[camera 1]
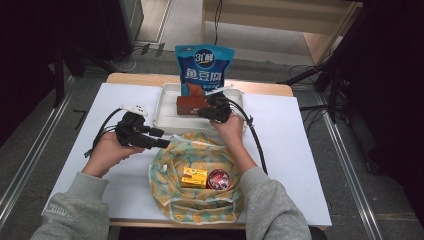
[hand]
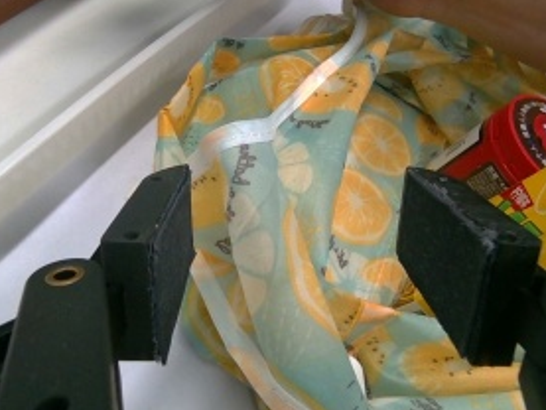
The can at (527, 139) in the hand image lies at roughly 21.5 cm from the camera.
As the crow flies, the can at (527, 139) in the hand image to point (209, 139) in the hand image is 16.8 cm.
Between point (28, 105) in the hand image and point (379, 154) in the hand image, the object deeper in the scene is point (379, 154) in the hand image.
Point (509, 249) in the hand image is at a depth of 7.1 cm.
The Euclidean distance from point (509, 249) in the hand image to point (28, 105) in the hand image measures 20.9 cm.
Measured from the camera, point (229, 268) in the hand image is 15.2 cm away.
